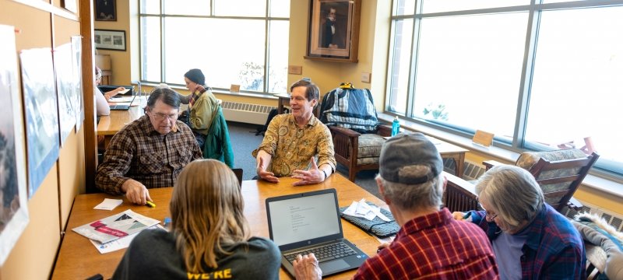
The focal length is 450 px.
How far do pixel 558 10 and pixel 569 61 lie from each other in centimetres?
45

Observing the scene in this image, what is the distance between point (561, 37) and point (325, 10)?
3.25 metres

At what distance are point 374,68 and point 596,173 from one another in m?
3.03

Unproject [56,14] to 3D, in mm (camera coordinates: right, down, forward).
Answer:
(-839, -414, 1484)

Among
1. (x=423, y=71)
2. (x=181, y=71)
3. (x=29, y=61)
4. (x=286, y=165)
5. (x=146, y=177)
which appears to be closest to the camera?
(x=29, y=61)

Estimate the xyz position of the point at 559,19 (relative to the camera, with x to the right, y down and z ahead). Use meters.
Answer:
(2.07, -1.00, 3.77)

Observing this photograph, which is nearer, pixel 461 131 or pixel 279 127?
pixel 279 127

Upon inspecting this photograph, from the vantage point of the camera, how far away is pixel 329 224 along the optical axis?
1722mm

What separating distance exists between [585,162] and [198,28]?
6.63m

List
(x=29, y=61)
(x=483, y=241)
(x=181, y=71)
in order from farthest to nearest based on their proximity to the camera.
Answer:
(x=181, y=71), (x=483, y=241), (x=29, y=61)

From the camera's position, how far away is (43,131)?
1.15m

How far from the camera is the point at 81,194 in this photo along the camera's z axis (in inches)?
88.1

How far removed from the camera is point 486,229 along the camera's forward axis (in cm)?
192

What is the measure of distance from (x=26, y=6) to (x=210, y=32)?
7.02 m

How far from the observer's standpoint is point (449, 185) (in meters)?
2.81

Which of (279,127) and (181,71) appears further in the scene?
(181,71)

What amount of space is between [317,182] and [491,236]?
920 millimetres

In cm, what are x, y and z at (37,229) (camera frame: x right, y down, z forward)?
(-72, 24, 118)

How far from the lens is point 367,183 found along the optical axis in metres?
4.80

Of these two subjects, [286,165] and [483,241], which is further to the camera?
[286,165]

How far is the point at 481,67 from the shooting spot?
15.1 ft

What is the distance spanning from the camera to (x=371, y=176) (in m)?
5.05

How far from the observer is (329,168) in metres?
2.59
